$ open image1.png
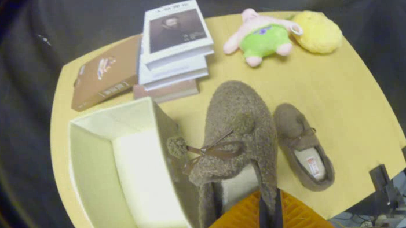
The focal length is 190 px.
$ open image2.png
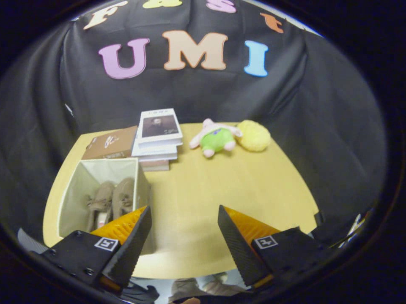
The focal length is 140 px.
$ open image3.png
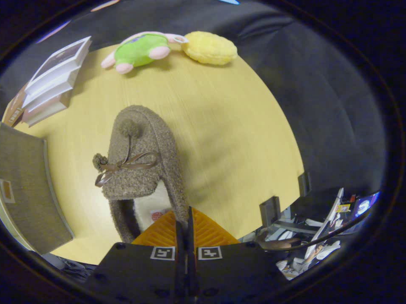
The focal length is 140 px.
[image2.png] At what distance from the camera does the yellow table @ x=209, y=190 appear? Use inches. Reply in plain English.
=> The distance from the camera to the yellow table @ x=209, y=190 is 18.0 in.
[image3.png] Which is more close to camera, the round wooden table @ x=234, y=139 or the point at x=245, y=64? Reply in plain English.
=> Of the round wooden table @ x=234, y=139 and the point at x=245, y=64, the shallower in depth is the round wooden table @ x=234, y=139.
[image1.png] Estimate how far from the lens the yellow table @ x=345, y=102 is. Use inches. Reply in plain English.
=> Relative to the camera, the yellow table @ x=345, y=102 sits at a depth of 16.9 in.
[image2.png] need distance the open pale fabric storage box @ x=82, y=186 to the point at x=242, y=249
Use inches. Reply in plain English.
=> The Euclidean distance from the open pale fabric storage box @ x=82, y=186 to the point at x=242, y=249 measures 17.4 in.
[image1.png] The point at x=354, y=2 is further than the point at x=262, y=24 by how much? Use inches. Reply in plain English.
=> The range offset of the point at x=354, y=2 beyond the point at x=262, y=24 is 5.7 in.
